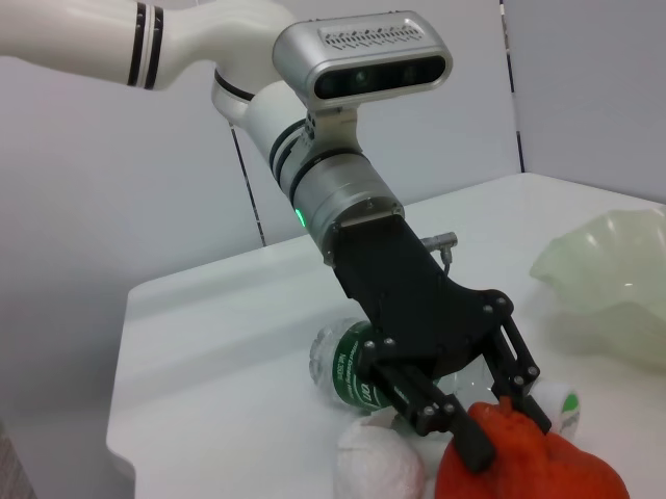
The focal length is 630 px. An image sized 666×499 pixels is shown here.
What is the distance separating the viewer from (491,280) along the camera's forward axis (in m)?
0.606

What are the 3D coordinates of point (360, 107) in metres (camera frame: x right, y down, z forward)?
(0.029, -0.199, 0.875)

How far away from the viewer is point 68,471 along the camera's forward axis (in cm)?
88.5

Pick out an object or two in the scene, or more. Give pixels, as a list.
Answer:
- orange (532, 468)

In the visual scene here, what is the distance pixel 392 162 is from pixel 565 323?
462mm

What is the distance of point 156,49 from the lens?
41.6 centimetres

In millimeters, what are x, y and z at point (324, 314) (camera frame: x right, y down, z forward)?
(-16, 62, 615)

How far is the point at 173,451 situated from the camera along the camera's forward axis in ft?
1.468

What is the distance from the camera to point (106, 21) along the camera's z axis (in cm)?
40.1

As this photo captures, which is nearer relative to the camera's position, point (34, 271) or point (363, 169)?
point (363, 169)

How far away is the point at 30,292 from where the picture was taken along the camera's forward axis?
0.806m

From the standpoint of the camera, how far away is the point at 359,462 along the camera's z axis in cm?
32.5

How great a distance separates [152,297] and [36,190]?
19.2 cm

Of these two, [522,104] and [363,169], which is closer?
[363,169]

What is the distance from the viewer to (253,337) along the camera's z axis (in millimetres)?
601

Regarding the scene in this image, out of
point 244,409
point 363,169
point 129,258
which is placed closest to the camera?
point 363,169

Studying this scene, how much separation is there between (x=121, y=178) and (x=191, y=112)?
0.124m
